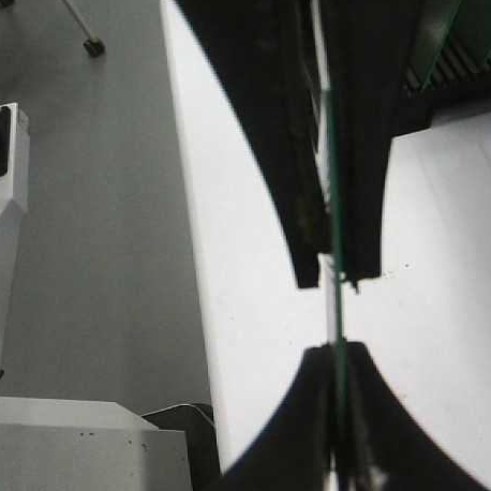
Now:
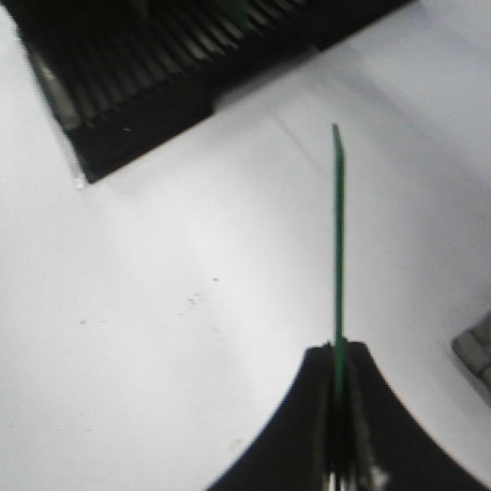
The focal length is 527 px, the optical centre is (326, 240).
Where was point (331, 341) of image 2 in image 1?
out of view
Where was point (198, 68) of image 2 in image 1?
[433, 88]
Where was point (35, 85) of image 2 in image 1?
hidden
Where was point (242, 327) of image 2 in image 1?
[419, 313]
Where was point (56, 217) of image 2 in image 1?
hidden
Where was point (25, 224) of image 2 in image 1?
hidden
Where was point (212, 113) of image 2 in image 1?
[429, 127]
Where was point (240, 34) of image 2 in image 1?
[476, 71]
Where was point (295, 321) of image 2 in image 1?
[464, 323]
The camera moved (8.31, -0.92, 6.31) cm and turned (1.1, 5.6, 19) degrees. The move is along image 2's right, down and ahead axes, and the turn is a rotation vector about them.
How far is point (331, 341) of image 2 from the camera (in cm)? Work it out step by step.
Same point in image 1: out of view, so can't triangulate
Estimated depth ≈ 26.4 cm
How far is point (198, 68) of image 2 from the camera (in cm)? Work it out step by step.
Same point in image 1: (433, 88)
Lens distortion: small
Without the rotation = (433, 88) rotated by (-1.1, -5.6, -19) degrees = (328, 83)
Parallax in x = 328 − 198 = 130 px
Pixels from centre = 328 − 326 = 2 px
Depth = (focal length × move right − pixels from centre × move ahead) ÷ parallax = (527 × 8.31 − 2 × 6.31) ÷ 130 = (4379.37 − 12.62) ÷ 130 = 4366.75 ÷ 130 = 33.6 cm
